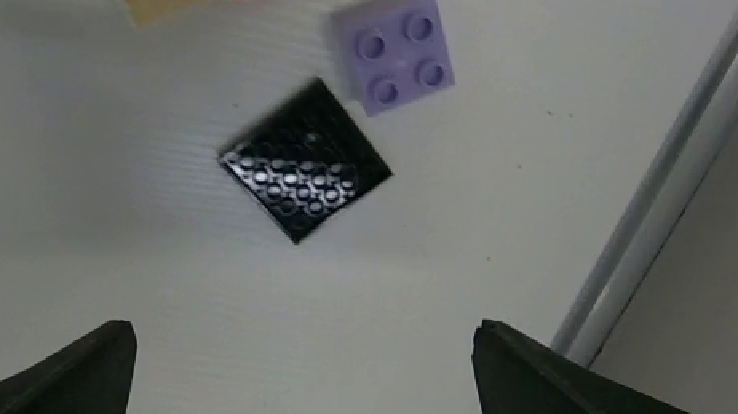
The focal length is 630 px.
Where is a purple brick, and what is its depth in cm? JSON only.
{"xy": [392, 40], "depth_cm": 19.7}
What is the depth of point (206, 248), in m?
0.249
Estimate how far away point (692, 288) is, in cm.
31.1
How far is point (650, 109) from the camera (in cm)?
24.7
